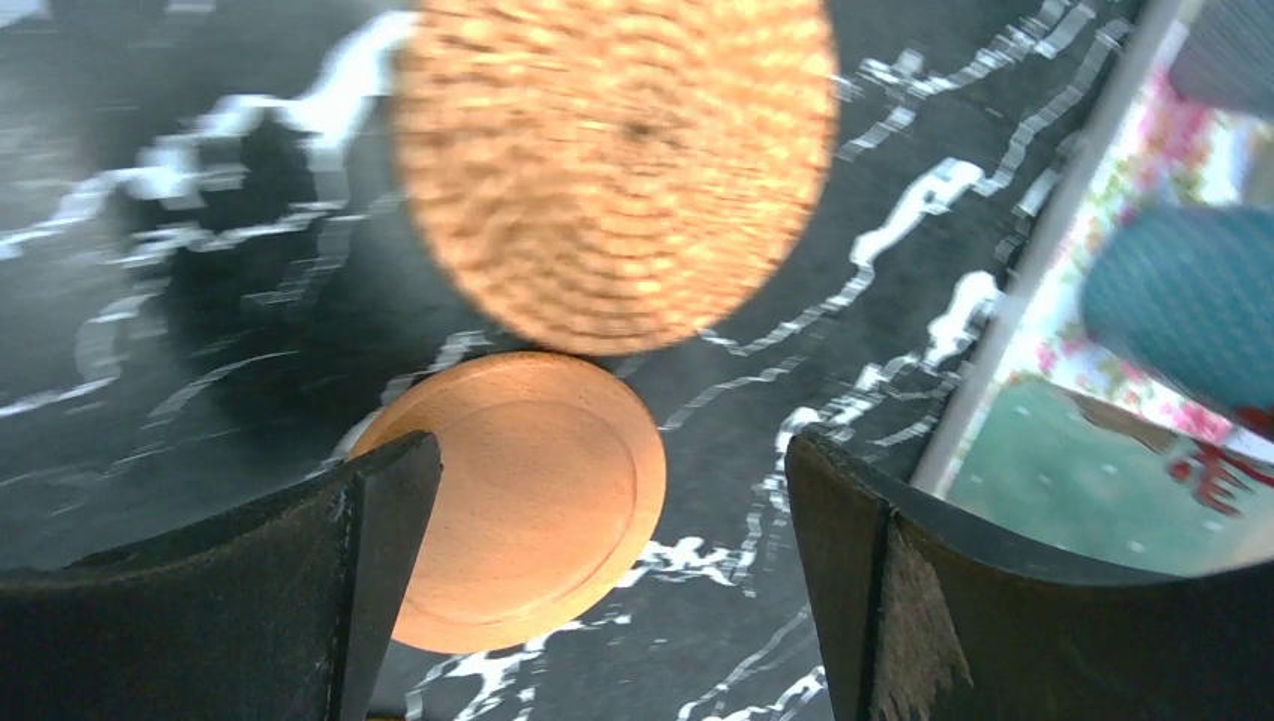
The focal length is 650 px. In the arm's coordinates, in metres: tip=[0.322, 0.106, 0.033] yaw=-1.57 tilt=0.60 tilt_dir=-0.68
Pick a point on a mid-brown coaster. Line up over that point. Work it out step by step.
Mid-brown coaster: at (616, 123)
Spot straight below the gripper: (575, 407)
Gap right in the image ≈ 0.012 m
Gap up in the image ≈ 0.068 m
Image right, in the arm's axes = (cos(yaw), sin(yaw)) = (cos(-1.57), sin(-1.57)) = (0.001, -1.000)
Image up, in the arm's axes = (-sin(yaw), cos(yaw)) = (1.000, 0.001)
Move = gap right × image right + gap up × image up = 0.012 × (0.001, -1.000) + 0.068 × (1.000, 0.001) = (0.068, -0.012) m
New position = tip + move = (0.322, 0.106) + (0.068, -0.012) = (0.390, 0.094) m
Length of the move = √(0.068² + (-0.012)²) = 0.069 m
Lined up already (within 0.02 m)? 0.069 ≥ 0.02, so no
